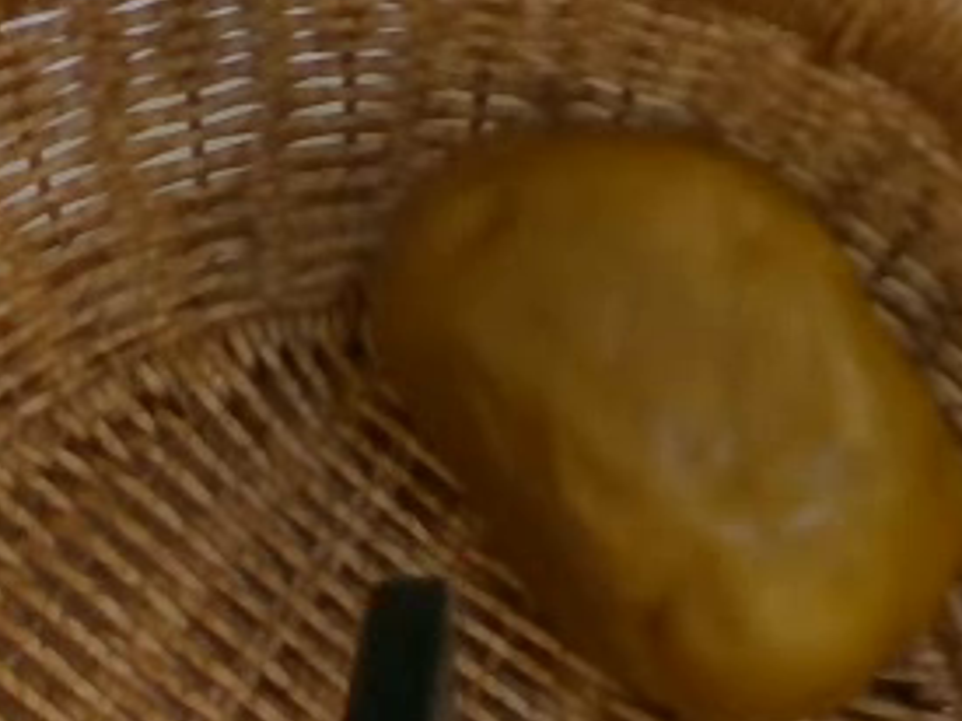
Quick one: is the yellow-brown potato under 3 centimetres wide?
No
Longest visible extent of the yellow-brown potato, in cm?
8.8 centimetres
